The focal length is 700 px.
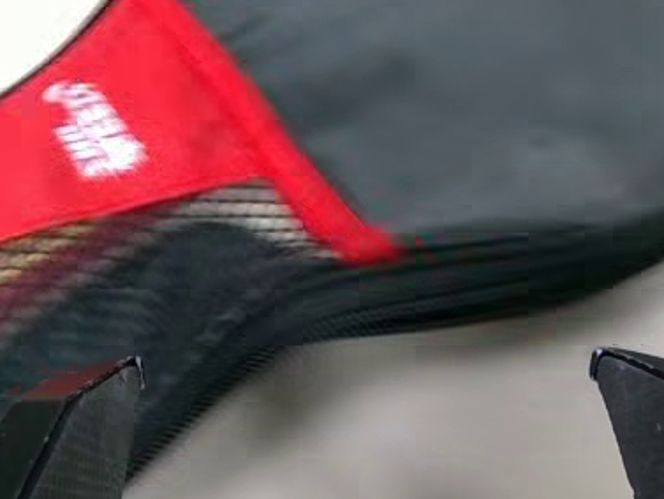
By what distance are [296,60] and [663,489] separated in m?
0.151

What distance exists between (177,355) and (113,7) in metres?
0.111

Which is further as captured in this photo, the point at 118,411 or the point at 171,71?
the point at 171,71

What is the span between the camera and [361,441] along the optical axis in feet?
0.543

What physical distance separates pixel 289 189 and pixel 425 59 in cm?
5.7

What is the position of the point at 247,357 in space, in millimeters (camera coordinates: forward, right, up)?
(165, -20, -26)

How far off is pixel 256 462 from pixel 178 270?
50mm

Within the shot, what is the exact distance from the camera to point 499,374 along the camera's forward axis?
167mm

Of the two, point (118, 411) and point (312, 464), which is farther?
point (312, 464)

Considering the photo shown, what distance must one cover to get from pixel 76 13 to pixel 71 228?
0.325 ft

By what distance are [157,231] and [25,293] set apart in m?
0.036

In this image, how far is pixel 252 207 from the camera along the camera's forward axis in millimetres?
168

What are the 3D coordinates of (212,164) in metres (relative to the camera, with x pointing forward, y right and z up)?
(0.176, -0.030, 0.021)

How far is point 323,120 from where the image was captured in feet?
0.633

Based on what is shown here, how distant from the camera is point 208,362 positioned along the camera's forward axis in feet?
0.522

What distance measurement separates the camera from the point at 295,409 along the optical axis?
6.67 inches

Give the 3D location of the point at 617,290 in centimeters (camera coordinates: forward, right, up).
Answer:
(17.1, 6.8, -1.0)

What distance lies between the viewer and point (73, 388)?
8.0 centimetres

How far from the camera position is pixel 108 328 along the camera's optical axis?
0.536 feet

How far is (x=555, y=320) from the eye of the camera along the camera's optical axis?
0.556 ft
